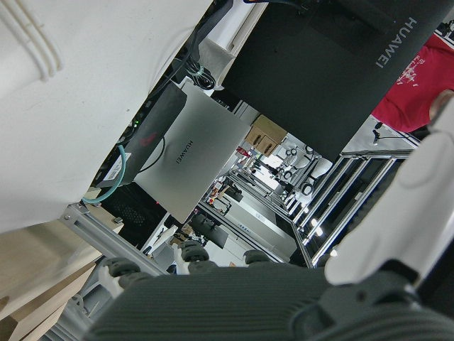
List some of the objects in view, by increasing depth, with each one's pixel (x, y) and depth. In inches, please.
wooden board: [35, 258]; 20.4 in
aluminum frame: [76, 217]; 20.8 in
wooden board: [13, 327]; 23.2 in
teal cable: [120, 148]; 24.6 in
black cable: [201, 76]; 27.1 in
black monitor: [318, 74]; 27.6 in
silver laptop: [204, 136]; 33.4 in

